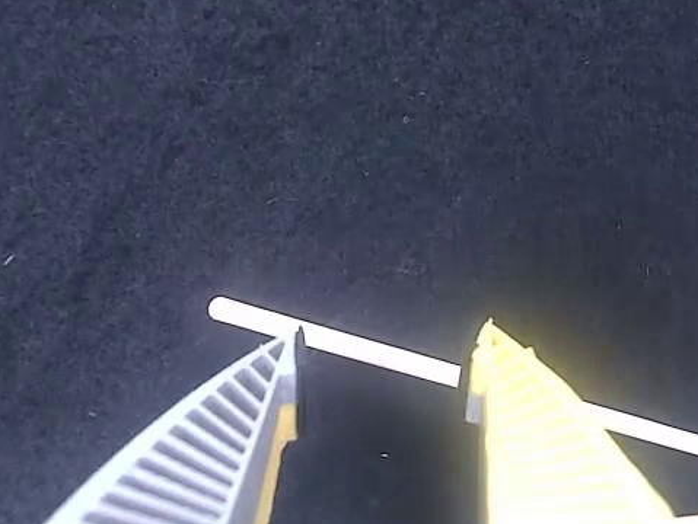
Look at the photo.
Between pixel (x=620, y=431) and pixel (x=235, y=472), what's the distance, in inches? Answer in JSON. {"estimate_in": 5}
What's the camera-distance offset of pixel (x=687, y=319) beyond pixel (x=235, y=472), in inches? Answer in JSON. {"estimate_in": 4}
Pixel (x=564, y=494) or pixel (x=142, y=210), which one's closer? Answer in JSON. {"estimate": "pixel (x=564, y=494)"}
